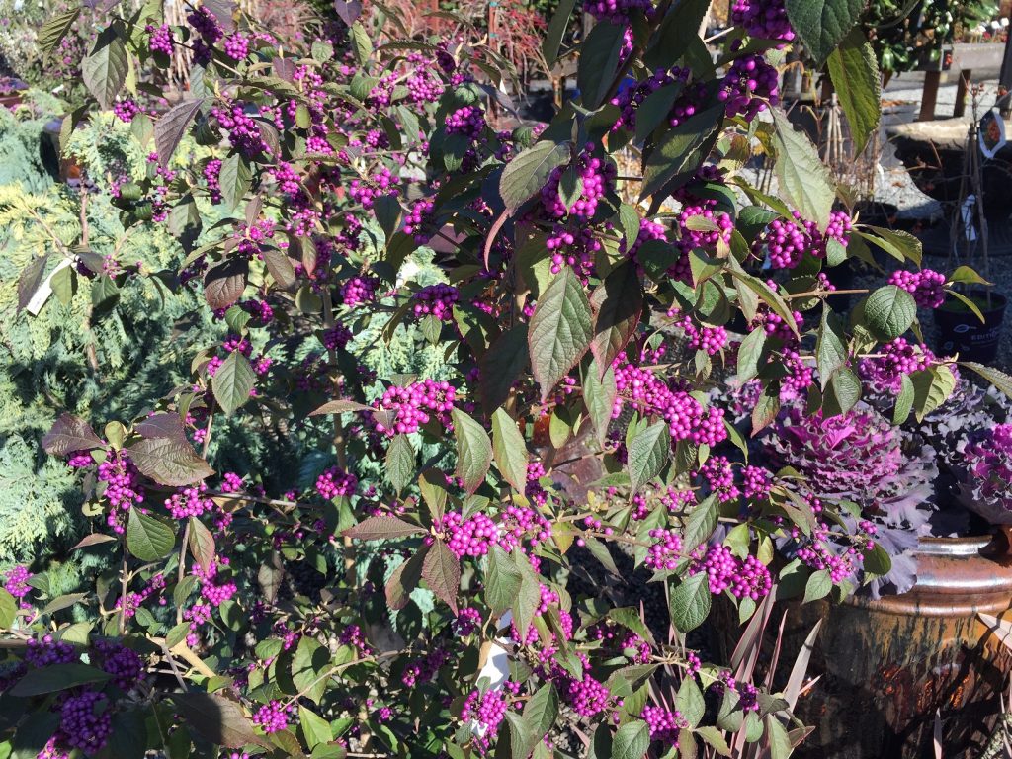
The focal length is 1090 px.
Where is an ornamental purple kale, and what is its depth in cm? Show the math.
Position in the image: (849, 457)
Endpoints: (768, 434), (930, 480)
Apparent span = √((930 − 768)² + (480 − 434)²) = 168 px
Actual span ≈ 19.5 cm
Distance = focal length × actual span / apparent span = 1090 × 19.5 / 168 = 126.5 cm
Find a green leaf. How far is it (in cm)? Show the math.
Position in the image: (558, 330)
Endpoints: (543, 402), (571, 268)
Apparent span = √((571 − 543)² + (402 − 268)²) = 137 px
Actual span ≈ 8.4 cm
Distance = focal length × actual span / apparent span = 1090 × 8.4 / 137 = 66.8 cm
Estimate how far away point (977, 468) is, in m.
1.239
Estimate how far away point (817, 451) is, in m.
1.250
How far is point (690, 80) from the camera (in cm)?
65.5
